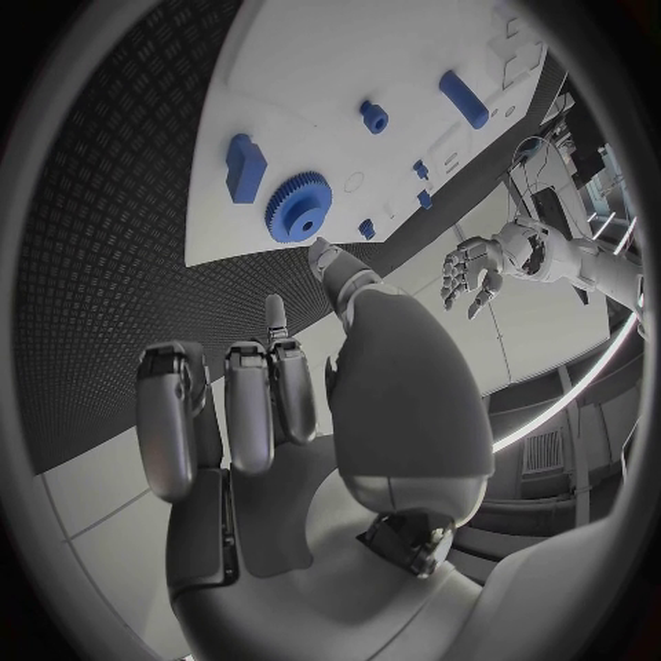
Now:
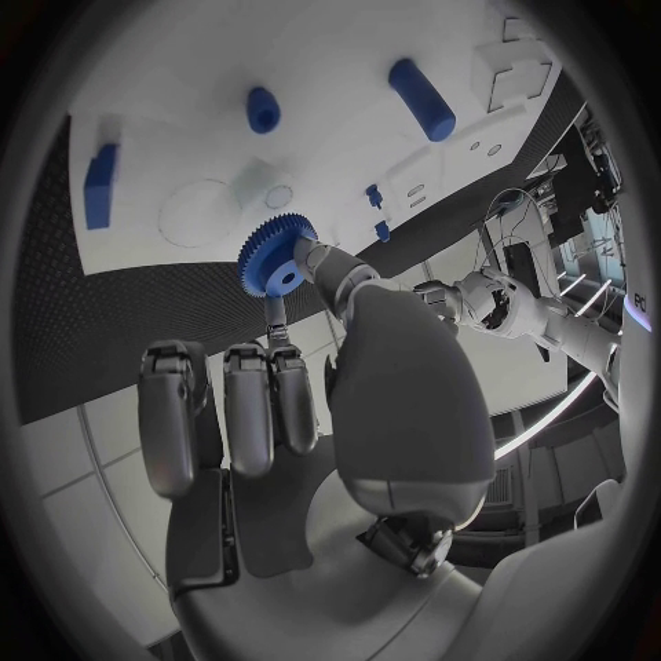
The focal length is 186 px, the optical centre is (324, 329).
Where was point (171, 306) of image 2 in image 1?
[249, 297]
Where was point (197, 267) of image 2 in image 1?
[280, 253]
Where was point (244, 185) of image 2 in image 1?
[332, 174]
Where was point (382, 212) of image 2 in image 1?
[426, 182]
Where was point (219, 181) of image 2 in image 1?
[316, 172]
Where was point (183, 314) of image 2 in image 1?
[257, 305]
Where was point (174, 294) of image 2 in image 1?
[255, 283]
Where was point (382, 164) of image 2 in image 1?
[426, 143]
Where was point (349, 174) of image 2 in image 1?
[403, 155]
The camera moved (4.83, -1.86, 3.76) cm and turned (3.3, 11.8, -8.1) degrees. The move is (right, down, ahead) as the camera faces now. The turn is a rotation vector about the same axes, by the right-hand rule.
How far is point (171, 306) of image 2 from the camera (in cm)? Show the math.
In image 1: (249, 297)
Lens distortion: too large to triangulate
Depth by eye ≈ 20.0 cm
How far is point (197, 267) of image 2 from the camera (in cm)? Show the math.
In image 1: (280, 253)
Lens distortion: too large to triangulate
Depth by eye ≈ 16.6 cm
